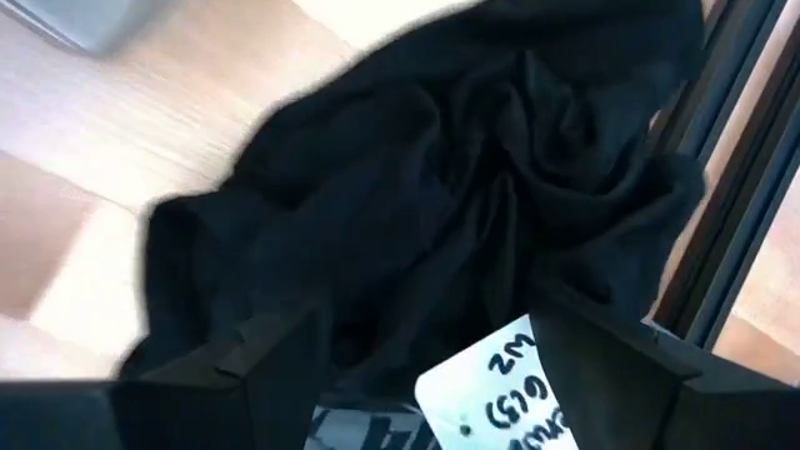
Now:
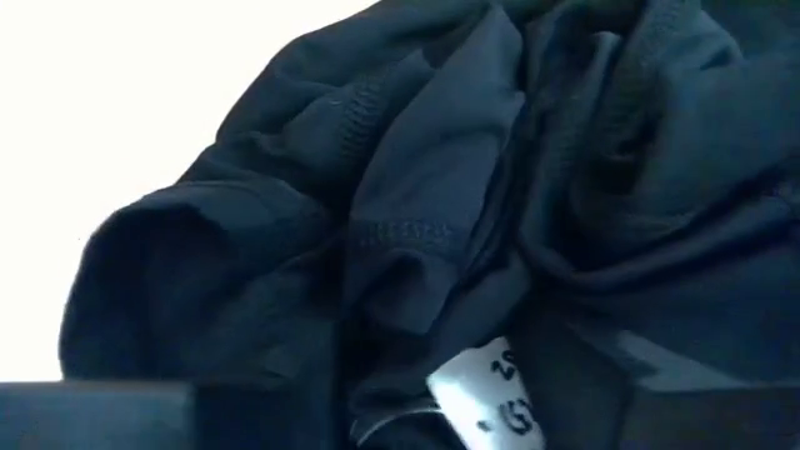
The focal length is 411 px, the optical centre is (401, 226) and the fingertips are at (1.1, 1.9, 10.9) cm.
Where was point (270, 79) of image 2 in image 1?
[264, 132]
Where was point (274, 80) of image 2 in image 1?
[266, 133]
